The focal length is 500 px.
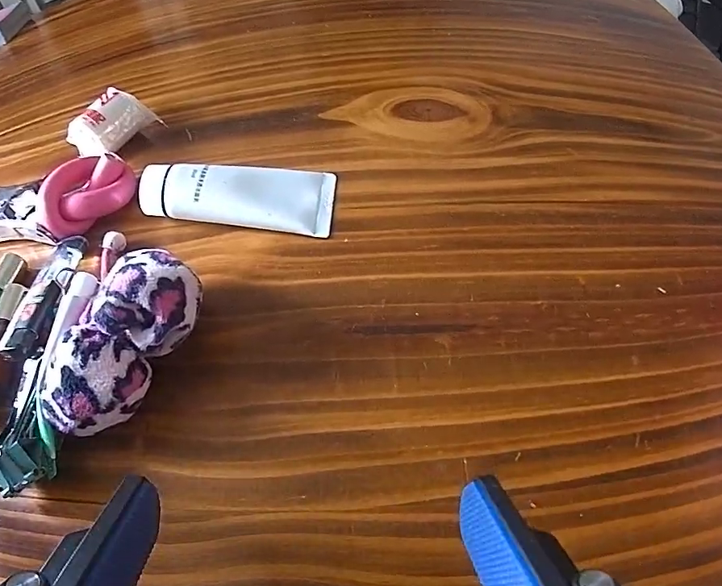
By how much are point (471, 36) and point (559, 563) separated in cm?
38.4

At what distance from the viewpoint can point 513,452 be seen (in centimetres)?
18.0

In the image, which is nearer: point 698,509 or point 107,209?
point 698,509

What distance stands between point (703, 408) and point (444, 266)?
0.14 meters

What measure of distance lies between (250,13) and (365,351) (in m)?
0.37

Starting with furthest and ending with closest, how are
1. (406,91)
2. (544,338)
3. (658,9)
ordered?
(658,9)
(406,91)
(544,338)

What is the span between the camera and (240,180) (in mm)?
244

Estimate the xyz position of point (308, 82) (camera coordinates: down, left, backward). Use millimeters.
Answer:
(-148, 33, -325)

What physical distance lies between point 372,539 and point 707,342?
7.31 inches

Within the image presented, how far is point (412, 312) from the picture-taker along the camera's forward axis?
8.55 inches

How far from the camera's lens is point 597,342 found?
0.673 feet

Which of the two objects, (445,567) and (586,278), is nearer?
(445,567)

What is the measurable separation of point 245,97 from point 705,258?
1.006 ft

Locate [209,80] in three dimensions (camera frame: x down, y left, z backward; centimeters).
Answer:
(-16.4, 11.0, -34.0)

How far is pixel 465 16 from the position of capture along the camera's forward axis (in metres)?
0.38

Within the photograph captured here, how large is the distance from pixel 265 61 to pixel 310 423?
284 mm

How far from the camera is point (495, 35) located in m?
0.36

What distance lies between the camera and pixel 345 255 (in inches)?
9.30

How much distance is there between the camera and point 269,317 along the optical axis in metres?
0.22

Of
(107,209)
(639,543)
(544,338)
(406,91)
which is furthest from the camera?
(406,91)

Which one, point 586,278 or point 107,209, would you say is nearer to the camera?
point 586,278

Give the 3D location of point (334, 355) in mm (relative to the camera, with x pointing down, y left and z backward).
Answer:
(26, 11, -207)

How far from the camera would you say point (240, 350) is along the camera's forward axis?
211mm
